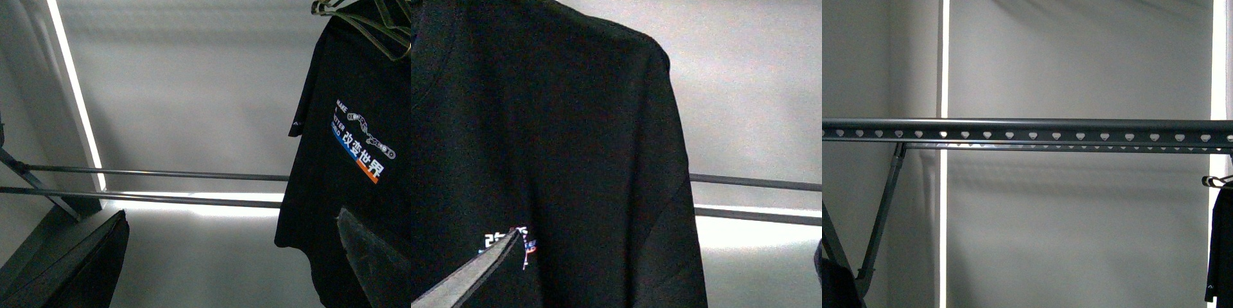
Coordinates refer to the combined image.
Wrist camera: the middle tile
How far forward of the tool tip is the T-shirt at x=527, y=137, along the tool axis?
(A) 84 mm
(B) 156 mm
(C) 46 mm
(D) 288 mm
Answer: (B) 156 mm
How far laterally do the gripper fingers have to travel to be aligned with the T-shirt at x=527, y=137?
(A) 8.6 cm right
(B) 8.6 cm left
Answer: (B) 8.6 cm left
